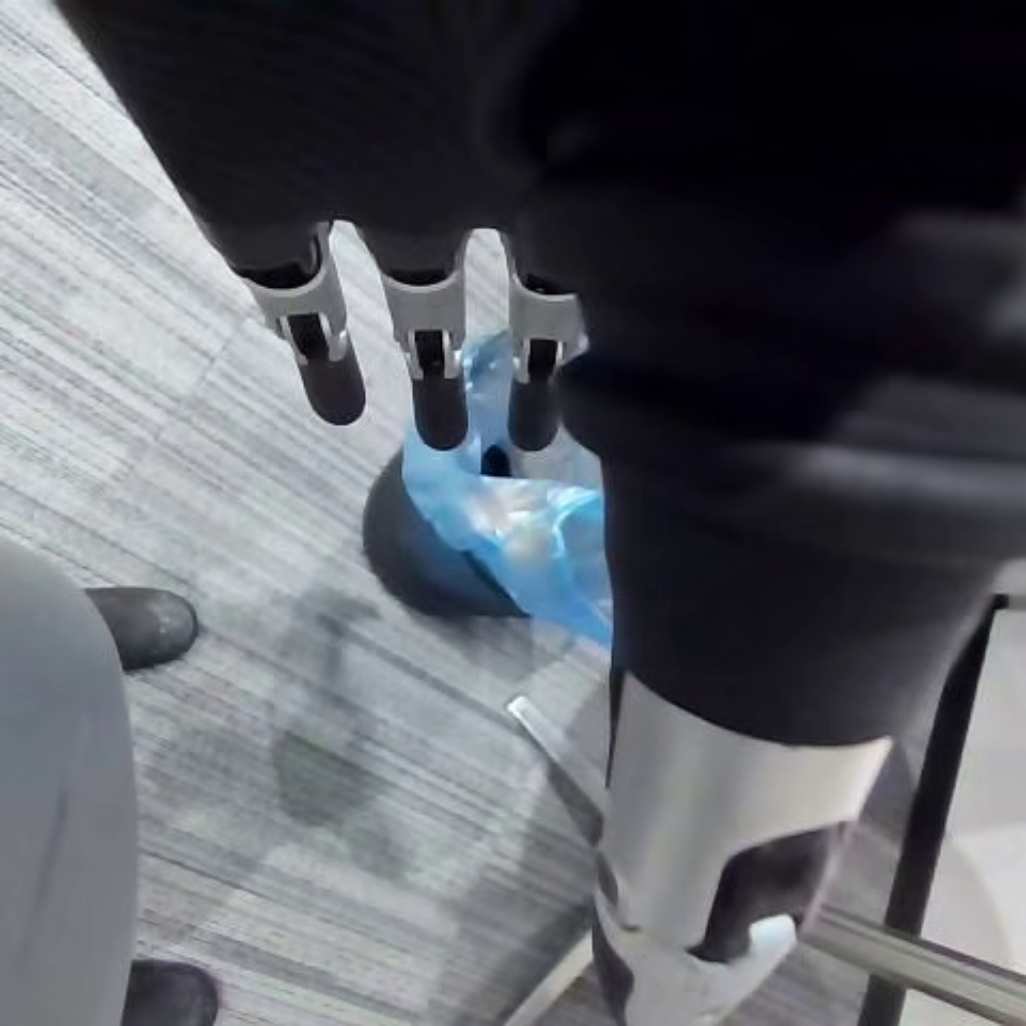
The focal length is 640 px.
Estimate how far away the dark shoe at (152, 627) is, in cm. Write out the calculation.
True span ≈ 6.4 cm
Edges: (133, 588), (169, 661)
Span in pixels = √((169 − 133)² + (661 − 588)²) = 81 px
Distance = focal length × true span ÷ span in pixels = 640 × 6.4 ÷ 81 = 50.6 cm
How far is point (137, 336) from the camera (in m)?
0.536
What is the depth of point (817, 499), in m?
0.060
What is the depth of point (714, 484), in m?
0.064
